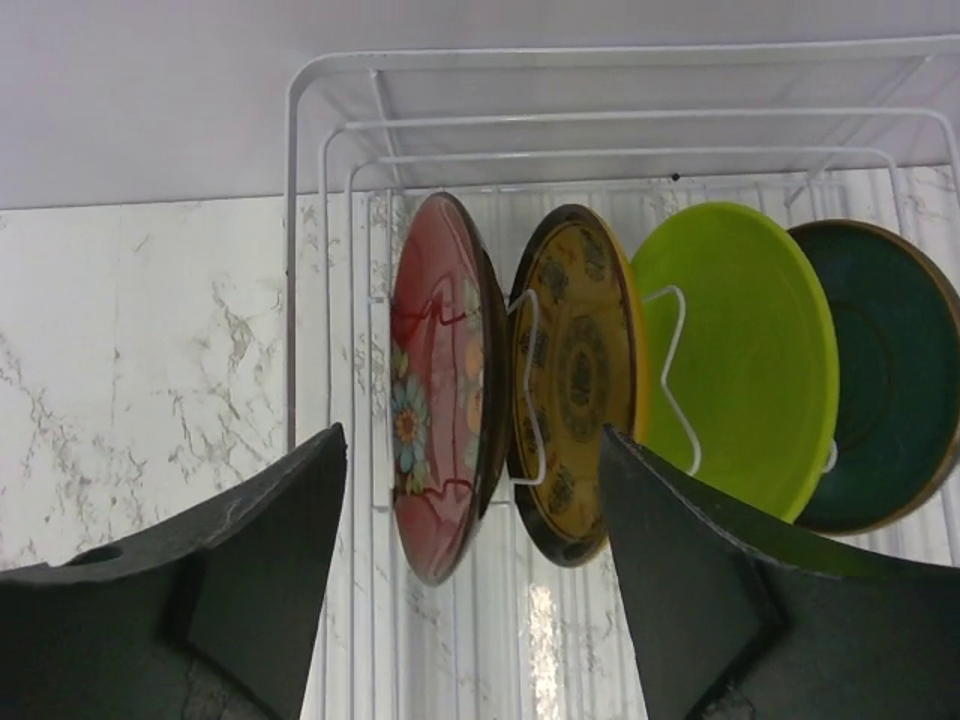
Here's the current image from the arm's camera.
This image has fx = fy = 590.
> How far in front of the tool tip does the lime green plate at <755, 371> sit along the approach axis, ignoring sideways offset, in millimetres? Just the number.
60
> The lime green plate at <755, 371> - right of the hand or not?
Yes.
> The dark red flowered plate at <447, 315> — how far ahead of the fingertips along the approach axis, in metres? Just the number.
0.069
